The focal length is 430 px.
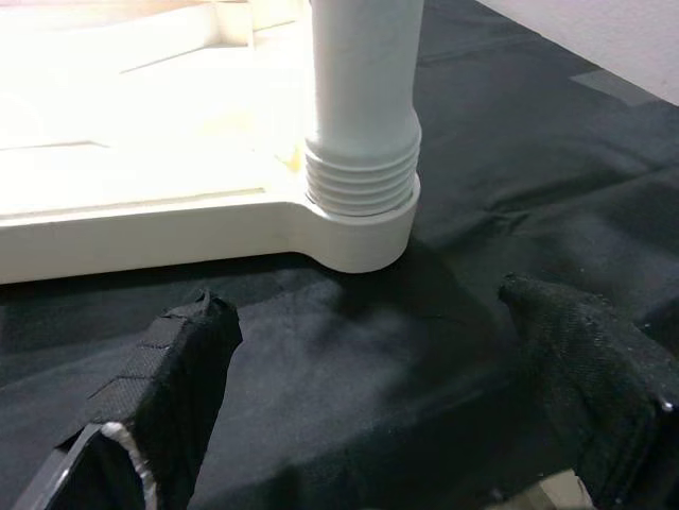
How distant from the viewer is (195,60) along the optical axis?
1.142 ft

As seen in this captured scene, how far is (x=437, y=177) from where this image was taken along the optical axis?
0.289 m

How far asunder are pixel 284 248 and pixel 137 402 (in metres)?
0.170

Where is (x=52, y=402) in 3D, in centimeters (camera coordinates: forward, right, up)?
(18.2, -12.3, -6.1)

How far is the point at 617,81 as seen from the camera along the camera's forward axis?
396 mm

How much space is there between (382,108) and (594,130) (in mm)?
243

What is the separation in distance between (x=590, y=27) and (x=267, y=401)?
17.86 inches

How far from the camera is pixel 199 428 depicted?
0.082 metres

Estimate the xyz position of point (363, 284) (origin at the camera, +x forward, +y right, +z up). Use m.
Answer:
(0.226, 0.009, -0.014)

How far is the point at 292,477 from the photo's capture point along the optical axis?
0.166m

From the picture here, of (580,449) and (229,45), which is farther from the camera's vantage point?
(229,45)

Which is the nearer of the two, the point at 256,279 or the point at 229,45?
the point at 256,279

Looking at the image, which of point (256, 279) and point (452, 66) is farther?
point (452, 66)

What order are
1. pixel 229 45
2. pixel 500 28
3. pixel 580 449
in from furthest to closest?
pixel 500 28 → pixel 229 45 → pixel 580 449

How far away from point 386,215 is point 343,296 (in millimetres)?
48

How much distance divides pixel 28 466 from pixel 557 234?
0.908 ft

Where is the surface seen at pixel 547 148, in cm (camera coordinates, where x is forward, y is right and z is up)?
(31.6, 14.8, 7.9)

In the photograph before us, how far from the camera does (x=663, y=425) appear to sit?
2.45 inches

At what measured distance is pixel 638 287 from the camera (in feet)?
0.749

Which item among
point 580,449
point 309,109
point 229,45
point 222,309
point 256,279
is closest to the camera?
point 580,449

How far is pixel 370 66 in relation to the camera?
6.28 inches

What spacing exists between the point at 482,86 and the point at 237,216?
27.6 cm

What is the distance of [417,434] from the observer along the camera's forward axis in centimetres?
17.8
